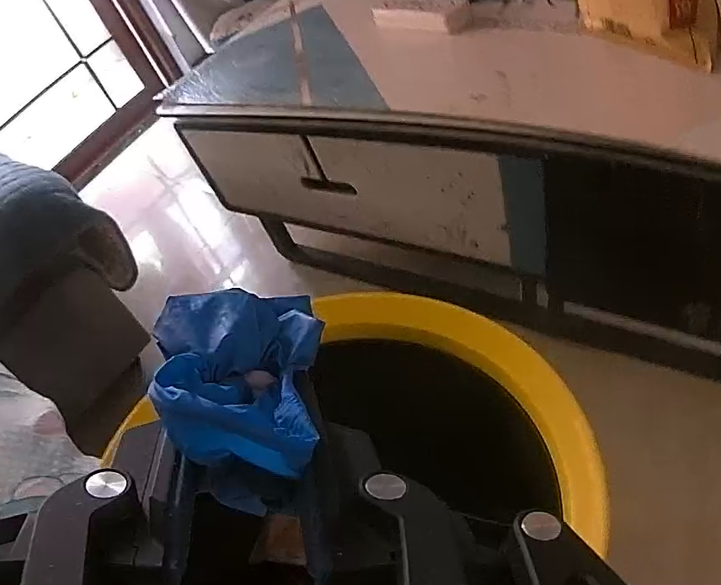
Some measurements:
Locate a low coffee table and estimate the distance from the camera (metres). If something is missing from the image, reply missing. <500, 78>, 0.572 metres
What's the distance from my viewpoint to the crumpled blue plastic bag? Give it in metres. If something is missing from the image, reply missing. 0.100 metres.
